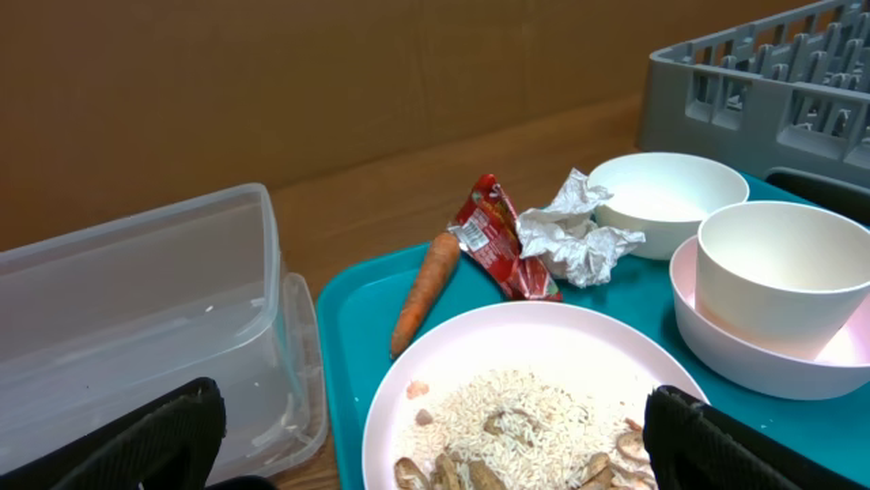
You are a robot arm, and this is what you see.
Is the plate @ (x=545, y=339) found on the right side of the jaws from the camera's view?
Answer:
yes
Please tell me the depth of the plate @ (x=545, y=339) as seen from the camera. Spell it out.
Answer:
twenty-nine centimetres
